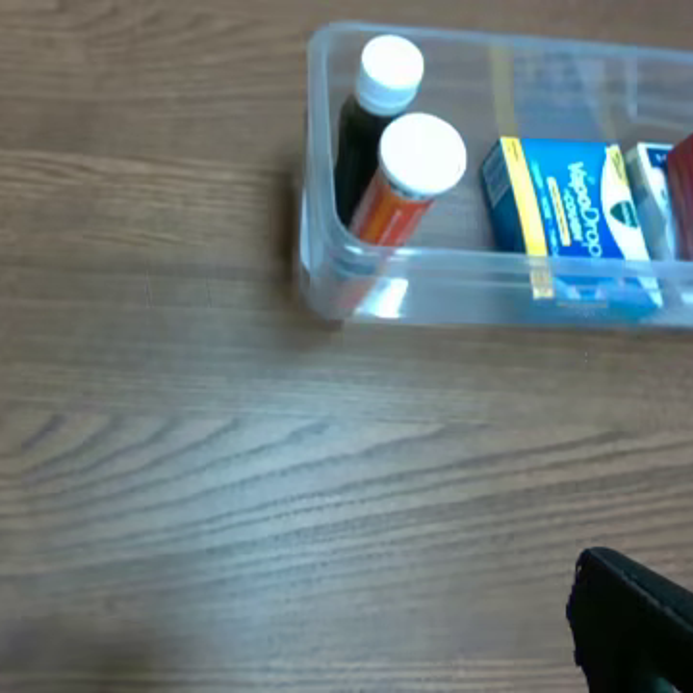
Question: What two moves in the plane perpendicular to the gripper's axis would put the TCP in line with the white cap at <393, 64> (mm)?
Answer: right: 56; up: 63

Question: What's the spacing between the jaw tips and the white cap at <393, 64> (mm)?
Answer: 255

